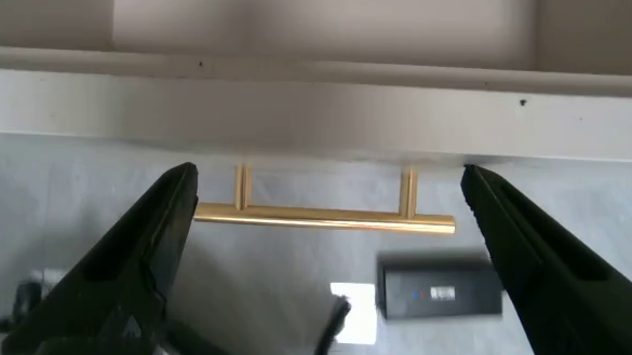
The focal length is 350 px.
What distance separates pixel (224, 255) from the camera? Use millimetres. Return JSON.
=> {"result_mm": 653}
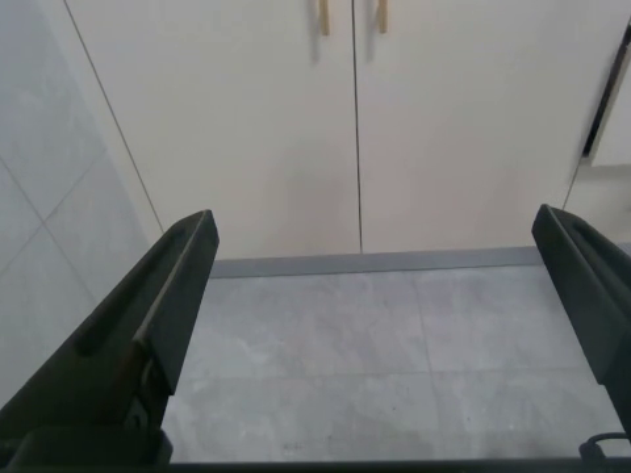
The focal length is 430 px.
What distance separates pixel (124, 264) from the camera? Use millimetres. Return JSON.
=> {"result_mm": 809}
